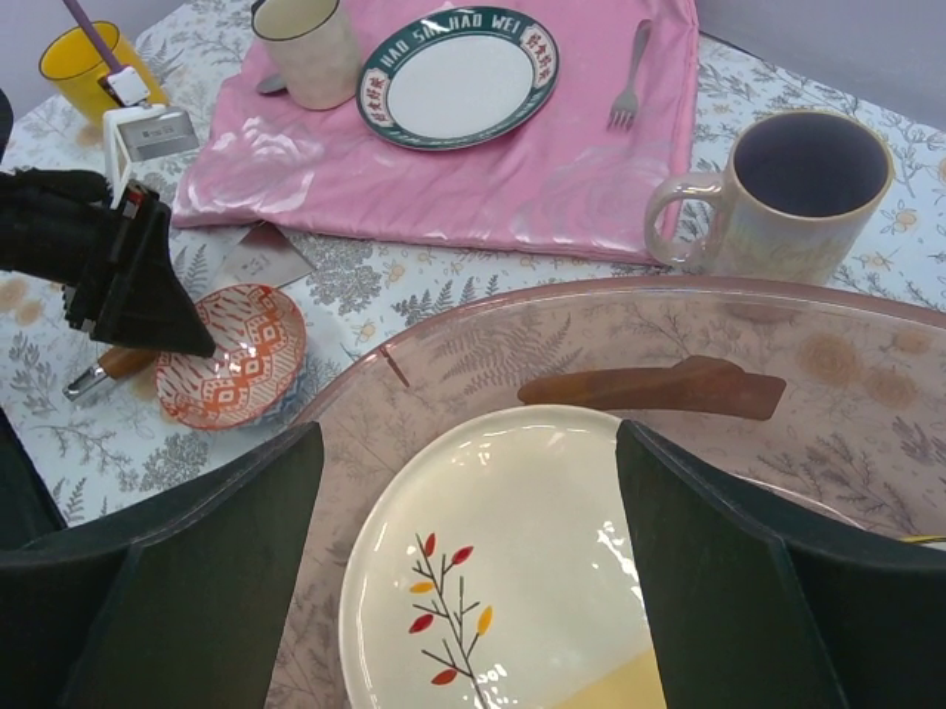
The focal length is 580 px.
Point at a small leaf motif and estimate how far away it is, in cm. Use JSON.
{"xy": [424, 621], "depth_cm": 29.7}
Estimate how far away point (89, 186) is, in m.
0.370
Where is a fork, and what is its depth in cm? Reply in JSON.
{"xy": [625, 104], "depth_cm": 52.7}
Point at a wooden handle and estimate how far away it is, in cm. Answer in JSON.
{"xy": [707, 384], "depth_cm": 31.6}
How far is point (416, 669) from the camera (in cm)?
28.7
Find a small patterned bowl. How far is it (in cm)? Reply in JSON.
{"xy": [218, 392], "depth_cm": 43.6}
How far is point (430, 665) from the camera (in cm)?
28.7
